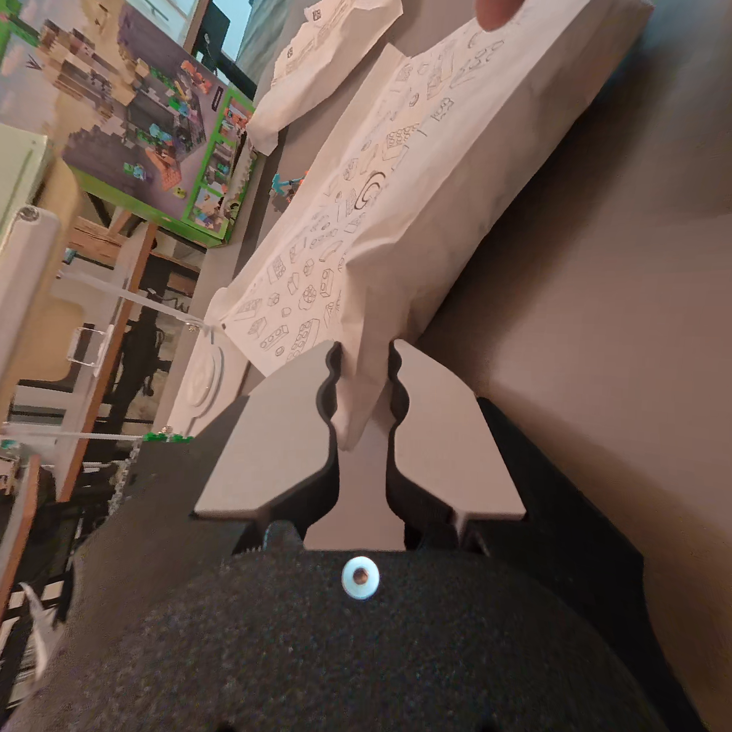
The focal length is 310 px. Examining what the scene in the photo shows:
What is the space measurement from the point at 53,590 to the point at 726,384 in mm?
2657

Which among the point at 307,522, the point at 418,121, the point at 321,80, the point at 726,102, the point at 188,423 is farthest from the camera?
the point at 188,423

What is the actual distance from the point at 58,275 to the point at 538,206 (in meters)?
0.38

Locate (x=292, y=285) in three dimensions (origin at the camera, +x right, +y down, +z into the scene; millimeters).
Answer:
(-51, -56, 213)

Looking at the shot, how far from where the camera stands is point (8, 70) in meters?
0.29

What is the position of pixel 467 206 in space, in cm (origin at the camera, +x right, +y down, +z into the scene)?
(4.1, -6.5, 12.4)

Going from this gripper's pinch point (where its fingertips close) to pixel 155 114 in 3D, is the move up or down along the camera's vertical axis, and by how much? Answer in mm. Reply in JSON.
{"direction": "up", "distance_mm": 289}

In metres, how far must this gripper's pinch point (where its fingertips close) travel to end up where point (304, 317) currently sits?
0.07

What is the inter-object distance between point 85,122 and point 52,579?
2056 mm

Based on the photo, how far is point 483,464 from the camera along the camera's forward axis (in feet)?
0.24

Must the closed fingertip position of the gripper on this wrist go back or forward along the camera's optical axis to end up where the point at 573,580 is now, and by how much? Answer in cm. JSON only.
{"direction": "back", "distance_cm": 9.1}

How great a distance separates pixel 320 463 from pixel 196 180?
471 millimetres

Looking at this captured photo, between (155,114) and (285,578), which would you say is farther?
(155,114)

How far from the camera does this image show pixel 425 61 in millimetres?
197

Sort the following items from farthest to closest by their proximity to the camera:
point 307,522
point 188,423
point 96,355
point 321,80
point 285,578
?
point 96,355 → point 188,423 → point 321,80 → point 307,522 → point 285,578

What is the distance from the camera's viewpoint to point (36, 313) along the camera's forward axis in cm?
24.6

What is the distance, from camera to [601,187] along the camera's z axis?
0.422 ft

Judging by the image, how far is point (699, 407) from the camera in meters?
0.10

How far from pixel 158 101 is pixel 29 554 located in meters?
1.73

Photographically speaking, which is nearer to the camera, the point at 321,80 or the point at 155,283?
the point at 321,80

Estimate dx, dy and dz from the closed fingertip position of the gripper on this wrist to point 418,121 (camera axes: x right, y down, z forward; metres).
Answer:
(0.031, -0.131, 0.032)

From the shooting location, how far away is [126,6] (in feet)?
1.09

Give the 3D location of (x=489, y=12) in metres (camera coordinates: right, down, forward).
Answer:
(0.036, -0.103, 0.090)

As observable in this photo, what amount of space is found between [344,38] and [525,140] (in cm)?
26.3

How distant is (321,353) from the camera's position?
114 millimetres

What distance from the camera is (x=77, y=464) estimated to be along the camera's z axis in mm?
1223
